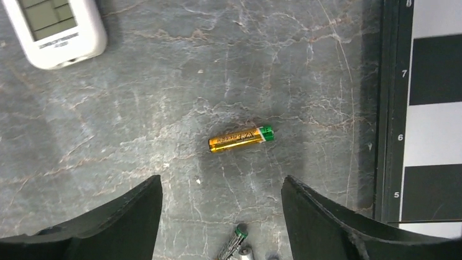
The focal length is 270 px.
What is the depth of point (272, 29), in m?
0.165
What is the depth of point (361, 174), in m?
0.181
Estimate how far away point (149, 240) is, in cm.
12.2
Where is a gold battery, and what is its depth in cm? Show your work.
Position in the image: (258, 135)
Opposite edges: (209, 146), (272, 131)
Size in pixels = √((272 - 209)² + (146 - 131)²) = 65 px
True size ≈ 4.2 cm
Distance = focal length × true size / size in pixels = 270 × 4.2 / 65 = 17.4 cm
